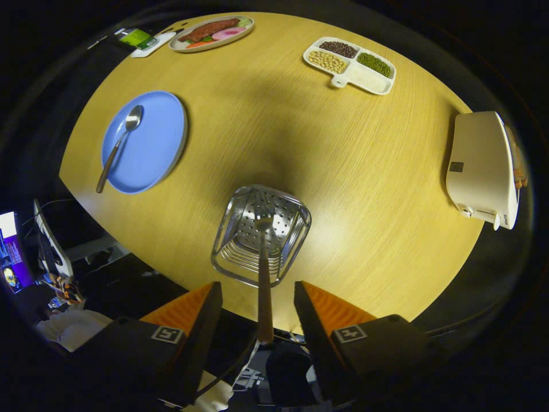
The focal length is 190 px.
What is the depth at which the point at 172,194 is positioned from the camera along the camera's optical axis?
0.893 feet

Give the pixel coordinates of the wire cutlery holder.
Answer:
(277, 224)

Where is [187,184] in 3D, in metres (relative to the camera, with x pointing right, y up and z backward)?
(-0.134, 0.040, -0.269)

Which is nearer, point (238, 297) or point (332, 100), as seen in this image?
point (332, 100)

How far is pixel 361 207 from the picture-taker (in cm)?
25.0

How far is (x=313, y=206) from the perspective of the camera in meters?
0.26

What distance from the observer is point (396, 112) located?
0.22 m

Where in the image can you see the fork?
[263,274]

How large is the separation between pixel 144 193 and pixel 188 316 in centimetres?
28.5

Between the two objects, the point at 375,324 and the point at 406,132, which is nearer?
the point at 375,324

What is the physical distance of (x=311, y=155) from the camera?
248 mm

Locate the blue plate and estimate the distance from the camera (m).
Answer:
[150, 143], 0.258 m

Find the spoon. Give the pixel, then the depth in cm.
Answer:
[119,146], 25.9 cm

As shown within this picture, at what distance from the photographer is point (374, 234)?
25.4 cm

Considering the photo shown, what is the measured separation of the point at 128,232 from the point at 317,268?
366 millimetres

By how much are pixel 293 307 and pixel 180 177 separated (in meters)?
0.31

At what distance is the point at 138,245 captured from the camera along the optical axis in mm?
294

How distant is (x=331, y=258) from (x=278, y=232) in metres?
0.09

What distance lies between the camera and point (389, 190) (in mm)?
243

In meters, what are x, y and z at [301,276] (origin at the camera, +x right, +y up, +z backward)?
(0.044, -0.125, -0.271)

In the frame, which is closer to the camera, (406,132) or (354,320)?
(354,320)
